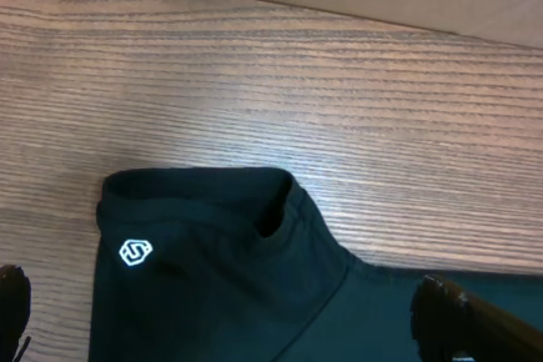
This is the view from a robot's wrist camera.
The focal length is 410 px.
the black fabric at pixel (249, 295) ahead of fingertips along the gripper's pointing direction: 11.4 cm
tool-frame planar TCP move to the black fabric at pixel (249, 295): Right 1.6 cm, then down 12.1 cm
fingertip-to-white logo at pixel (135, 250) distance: 16.4 cm
